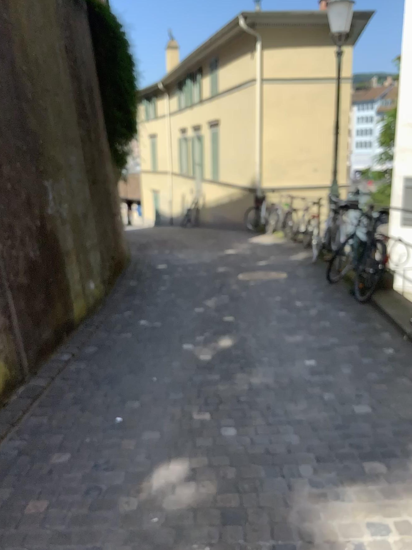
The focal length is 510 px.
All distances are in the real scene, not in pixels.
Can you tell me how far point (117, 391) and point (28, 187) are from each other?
1.75 m

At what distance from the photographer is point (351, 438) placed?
2.61 meters

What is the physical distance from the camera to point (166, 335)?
4.61 metres

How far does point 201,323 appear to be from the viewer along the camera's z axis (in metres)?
4.94

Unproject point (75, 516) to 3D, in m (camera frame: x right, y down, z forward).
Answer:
(-0.55, 1.02, 2.13)

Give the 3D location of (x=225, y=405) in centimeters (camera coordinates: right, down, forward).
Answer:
(12, 80, 310)

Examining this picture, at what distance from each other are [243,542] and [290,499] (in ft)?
1.05

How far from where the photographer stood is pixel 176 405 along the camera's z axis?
123 inches

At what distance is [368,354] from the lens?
12.5 feet

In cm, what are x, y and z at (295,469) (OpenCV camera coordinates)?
(42, 91, 237)

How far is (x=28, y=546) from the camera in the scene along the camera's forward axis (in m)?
1.97

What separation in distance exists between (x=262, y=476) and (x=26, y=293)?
7.16 ft

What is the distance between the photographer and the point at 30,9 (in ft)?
15.5

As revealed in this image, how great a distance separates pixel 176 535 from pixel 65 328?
2903 mm

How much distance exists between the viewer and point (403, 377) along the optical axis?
335 centimetres

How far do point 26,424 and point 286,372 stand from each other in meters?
1.74

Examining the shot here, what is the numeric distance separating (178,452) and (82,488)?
0.50 meters

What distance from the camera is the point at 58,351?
418 cm
